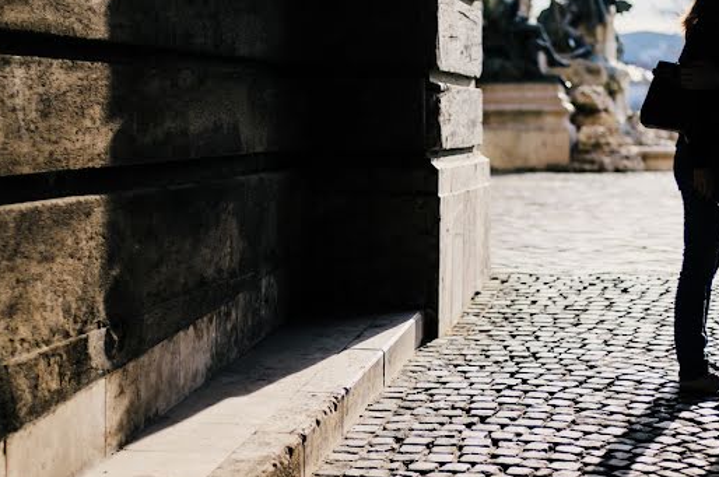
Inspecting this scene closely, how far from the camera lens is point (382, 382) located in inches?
233

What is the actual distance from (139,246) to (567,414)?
1918mm

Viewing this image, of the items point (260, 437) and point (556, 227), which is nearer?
point (260, 437)

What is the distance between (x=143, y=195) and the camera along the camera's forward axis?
15.6 ft

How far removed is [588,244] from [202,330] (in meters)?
6.44

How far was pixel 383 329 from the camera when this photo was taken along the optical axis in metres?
6.54

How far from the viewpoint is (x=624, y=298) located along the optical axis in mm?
8272

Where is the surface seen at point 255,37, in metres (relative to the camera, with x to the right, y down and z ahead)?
(-0.49, -0.94, 6.20)

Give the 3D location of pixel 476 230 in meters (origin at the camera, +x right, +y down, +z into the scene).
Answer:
(0.73, -0.05, 8.20)

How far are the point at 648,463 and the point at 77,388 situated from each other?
79.6 inches

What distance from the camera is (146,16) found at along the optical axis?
4783 mm

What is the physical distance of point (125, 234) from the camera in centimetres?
461

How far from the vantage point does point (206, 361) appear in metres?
5.52

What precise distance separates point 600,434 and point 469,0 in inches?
143

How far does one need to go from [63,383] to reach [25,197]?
60cm

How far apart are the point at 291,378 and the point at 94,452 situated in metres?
1.30

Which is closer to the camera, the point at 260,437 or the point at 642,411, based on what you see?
the point at 260,437

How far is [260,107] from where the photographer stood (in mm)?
6315

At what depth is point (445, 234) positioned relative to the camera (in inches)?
285

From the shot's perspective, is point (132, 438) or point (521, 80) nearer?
point (132, 438)

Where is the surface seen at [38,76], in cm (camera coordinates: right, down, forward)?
(-96, -48, 397)

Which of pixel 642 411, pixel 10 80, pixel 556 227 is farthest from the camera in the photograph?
pixel 556 227

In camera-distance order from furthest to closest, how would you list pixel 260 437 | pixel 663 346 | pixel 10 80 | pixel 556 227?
1. pixel 556 227
2. pixel 663 346
3. pixel 260 437
4. pixel 10 80
